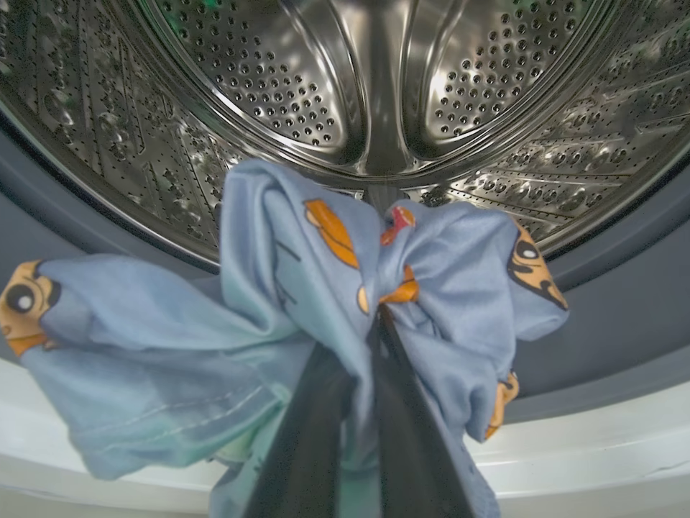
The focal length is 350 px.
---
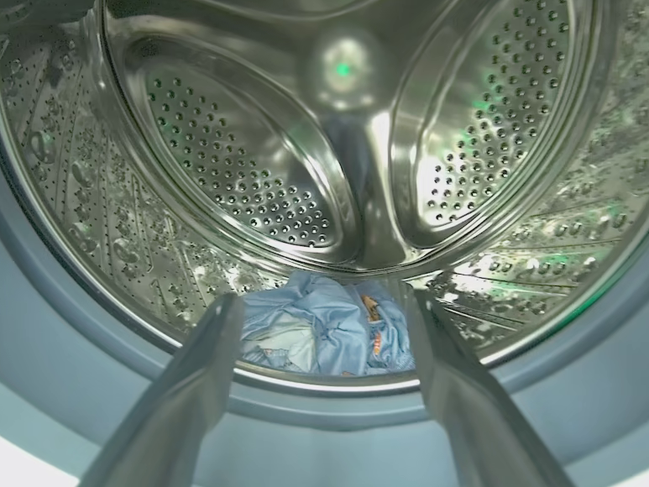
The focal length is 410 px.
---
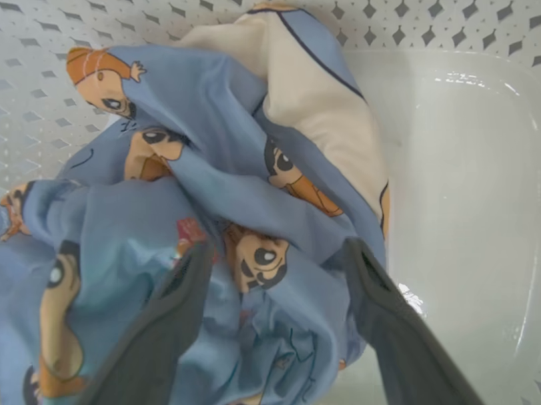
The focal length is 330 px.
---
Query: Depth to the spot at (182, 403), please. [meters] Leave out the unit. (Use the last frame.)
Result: 0.105
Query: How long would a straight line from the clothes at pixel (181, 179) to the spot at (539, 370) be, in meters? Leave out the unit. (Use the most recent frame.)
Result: 0.166
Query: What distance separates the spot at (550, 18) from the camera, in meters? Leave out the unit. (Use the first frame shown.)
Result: 0.315
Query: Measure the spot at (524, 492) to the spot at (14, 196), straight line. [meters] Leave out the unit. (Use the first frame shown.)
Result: 0.298
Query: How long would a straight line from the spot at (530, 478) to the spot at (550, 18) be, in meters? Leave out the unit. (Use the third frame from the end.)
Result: 0.389
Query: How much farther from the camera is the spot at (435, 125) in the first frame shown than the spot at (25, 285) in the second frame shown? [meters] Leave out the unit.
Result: 0.218
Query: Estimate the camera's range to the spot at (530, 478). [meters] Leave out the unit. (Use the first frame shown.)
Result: 0.185
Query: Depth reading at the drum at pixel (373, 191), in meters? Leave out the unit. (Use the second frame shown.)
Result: 0.465
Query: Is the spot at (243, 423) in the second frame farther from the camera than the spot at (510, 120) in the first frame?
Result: no
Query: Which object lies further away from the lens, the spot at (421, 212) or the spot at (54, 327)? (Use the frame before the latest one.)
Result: spot at (421, 212)
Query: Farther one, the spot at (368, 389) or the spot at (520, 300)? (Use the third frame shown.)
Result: spot at (368, 389)
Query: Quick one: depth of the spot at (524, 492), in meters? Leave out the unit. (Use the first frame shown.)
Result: 0.196
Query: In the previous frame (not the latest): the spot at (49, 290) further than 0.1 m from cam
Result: yes
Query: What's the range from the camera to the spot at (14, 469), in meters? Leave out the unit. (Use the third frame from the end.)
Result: 0.169
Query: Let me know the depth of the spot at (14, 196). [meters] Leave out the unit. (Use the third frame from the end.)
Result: 0.153
